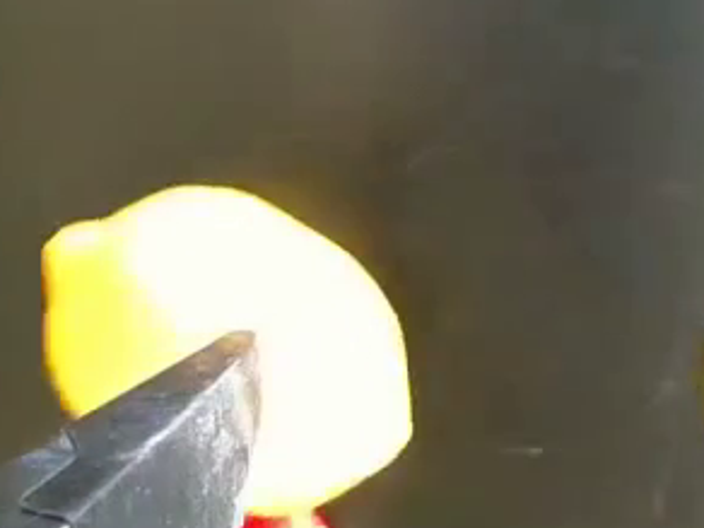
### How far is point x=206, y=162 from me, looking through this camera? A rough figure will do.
170 mm.

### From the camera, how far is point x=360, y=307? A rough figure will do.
149 mm.

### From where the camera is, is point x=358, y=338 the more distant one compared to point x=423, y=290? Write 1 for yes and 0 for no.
0

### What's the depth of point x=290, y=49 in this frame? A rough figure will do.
169 mm.

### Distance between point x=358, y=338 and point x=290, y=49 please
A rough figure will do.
66 mm.

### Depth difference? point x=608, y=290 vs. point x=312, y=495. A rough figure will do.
30 mm.

